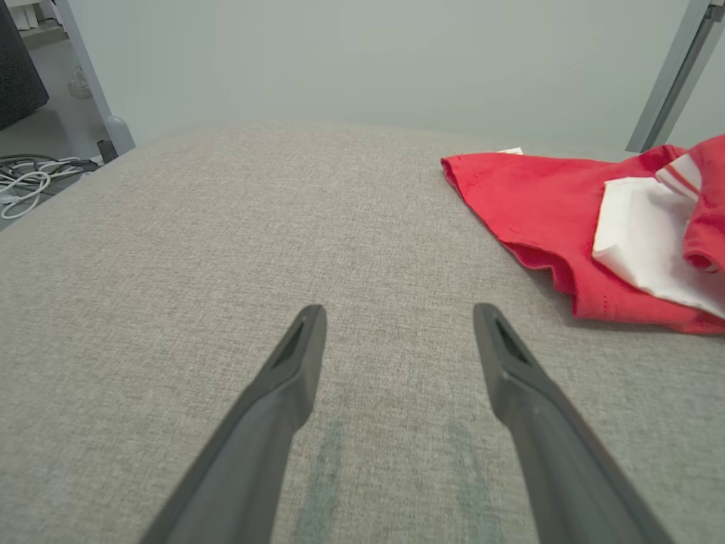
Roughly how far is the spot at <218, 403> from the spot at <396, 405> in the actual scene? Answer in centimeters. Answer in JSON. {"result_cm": 7.1}
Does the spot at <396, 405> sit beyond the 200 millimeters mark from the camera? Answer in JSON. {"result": false}
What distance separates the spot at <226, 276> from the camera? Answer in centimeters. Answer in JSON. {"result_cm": 20.4}
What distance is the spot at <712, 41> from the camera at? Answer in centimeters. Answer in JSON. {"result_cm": 48.6}
